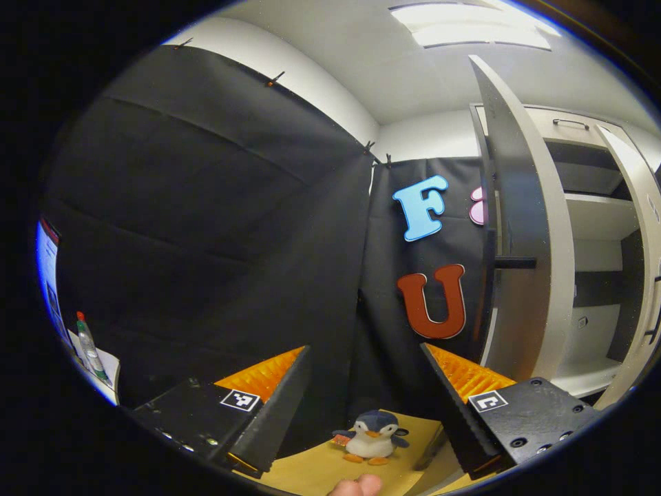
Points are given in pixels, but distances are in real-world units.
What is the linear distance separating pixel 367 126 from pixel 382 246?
5.059 ft

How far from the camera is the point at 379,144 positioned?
1.867m

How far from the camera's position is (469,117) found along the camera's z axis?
1.294m

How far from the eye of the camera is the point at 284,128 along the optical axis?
26.92 inches

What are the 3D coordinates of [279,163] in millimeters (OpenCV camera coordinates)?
(-186, -331, 707)

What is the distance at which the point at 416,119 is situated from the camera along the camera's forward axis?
65.06 inches

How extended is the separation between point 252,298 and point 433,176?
3.190 ft

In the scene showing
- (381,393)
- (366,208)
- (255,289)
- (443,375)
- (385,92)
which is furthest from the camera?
(385,92)

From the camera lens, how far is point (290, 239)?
2.414ft

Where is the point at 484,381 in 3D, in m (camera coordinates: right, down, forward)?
(0.075, 0.080, 0.072)

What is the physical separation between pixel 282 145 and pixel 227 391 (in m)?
0.802

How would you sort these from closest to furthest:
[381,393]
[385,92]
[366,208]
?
1. [381,393]
2. [366,208]
3. [385,92]

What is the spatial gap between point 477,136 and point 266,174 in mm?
622

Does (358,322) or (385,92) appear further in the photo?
(385,92)

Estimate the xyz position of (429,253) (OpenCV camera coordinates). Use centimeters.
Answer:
(39.6, 2.3, 82.2)

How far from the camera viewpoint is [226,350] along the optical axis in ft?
1.809

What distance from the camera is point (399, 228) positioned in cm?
94.9

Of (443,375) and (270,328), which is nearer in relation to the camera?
(443,375)

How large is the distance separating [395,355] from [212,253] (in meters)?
0.787

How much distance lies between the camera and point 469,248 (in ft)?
2.400

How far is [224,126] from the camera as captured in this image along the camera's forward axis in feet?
1.712

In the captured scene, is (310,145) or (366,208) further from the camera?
(366,208)

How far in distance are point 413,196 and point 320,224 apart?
46.5 centimetres
